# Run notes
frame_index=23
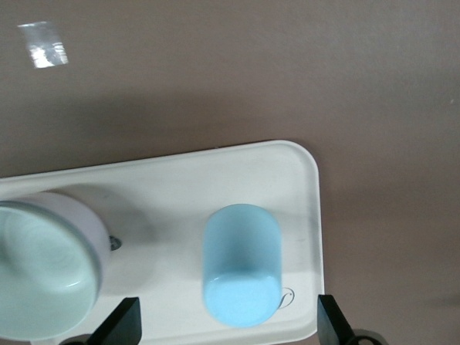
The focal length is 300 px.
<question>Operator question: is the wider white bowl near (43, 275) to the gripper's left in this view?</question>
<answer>yes</answer>
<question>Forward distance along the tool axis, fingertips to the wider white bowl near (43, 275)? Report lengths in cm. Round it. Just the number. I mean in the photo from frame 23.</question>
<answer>11</answer>
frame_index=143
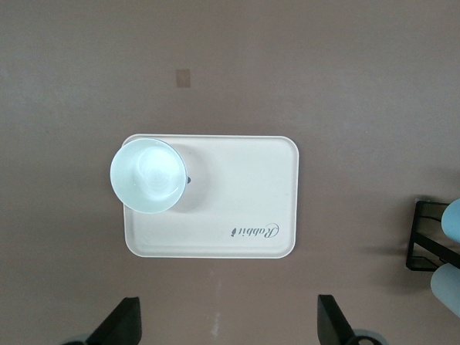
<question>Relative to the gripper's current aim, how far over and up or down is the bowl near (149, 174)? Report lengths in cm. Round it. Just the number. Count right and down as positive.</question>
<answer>(-16, -6)</answer>
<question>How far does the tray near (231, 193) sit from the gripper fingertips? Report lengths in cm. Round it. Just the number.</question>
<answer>37</answer>
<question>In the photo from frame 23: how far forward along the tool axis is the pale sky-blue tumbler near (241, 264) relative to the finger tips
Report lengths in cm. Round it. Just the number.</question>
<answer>4</answer>
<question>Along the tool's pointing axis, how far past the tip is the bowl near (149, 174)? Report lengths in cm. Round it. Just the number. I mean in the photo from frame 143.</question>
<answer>35</answer>
